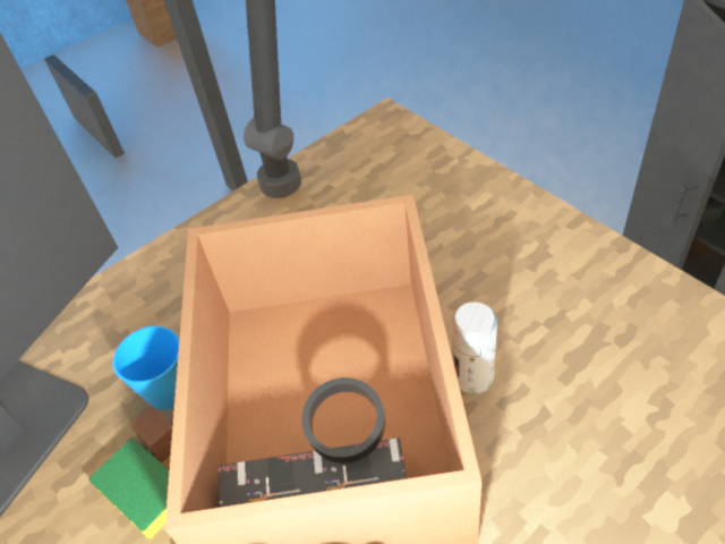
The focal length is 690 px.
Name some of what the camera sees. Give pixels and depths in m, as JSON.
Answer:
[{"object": "sponge", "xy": [135, 486], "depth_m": 0.831}, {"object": "can", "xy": [474, 346], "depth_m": 0.810}, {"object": "cup", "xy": [148, 363], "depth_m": 0.942}]

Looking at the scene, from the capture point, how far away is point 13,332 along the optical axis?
897 millimetres

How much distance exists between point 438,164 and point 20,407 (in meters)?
0.750

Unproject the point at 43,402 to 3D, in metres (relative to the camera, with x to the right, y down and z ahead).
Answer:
(-0.438, 0.180, 0.946)

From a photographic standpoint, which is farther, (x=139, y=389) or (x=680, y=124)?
(x=680, y=124)

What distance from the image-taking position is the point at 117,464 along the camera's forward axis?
853 mm

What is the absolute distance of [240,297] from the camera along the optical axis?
1004 mm

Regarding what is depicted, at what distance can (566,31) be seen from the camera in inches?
106.51

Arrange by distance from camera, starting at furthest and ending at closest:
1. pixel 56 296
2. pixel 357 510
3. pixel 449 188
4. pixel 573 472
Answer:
pixel 449 188 → pixel 56 296 → pixel 573 472 → pixel 357 510

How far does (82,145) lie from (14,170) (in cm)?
185.2

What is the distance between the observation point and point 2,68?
78.3cm

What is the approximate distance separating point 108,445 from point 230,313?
247 mm

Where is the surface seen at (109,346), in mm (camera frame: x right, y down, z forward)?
(-372, 109, 1011)

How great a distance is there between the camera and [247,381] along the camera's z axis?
94.3 centimetres

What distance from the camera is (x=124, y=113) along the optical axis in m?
2.652

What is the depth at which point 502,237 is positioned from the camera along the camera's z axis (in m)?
1.070

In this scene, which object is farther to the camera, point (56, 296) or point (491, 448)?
point (56, 296)

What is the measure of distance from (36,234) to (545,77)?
81.56 inches
